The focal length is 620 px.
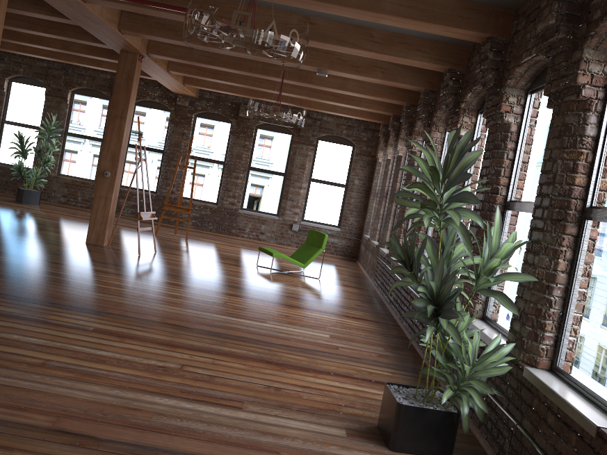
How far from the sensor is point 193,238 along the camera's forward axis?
1309 cm

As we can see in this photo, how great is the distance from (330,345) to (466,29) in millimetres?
3289

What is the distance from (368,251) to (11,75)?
30.3 feet

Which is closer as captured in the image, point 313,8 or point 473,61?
point 313,8

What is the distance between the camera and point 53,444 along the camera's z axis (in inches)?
127

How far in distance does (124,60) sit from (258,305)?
185 inches

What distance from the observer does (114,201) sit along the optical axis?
9.89 metres

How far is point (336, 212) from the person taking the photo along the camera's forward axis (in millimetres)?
14780

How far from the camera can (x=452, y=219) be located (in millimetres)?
3780

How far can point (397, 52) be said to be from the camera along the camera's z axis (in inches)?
264

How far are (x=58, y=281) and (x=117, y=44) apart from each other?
13.2ft

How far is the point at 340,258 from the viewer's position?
14.5 meters

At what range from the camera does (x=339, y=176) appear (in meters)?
14.7

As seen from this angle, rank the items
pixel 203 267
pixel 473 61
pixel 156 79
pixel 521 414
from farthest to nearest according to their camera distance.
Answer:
pixel 156 79 > pixel 203 267 > pixel 473 61 > pixel 521 414

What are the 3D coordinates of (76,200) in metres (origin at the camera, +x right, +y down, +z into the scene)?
(-5.35, -0.64, 14.61)

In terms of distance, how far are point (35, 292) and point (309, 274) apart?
18.3 ft

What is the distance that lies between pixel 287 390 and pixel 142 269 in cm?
442

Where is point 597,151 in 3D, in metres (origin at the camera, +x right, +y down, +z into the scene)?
(1.80, -0.46, 3.72)

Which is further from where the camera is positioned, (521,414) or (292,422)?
(292,422)

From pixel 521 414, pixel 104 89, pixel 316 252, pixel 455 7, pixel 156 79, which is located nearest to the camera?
pixel 521 414

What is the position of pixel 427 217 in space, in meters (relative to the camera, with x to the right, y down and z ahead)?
(0.75, -0.06, 3.73)

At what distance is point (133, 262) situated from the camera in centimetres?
892

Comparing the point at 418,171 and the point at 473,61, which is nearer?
the point at 418,171
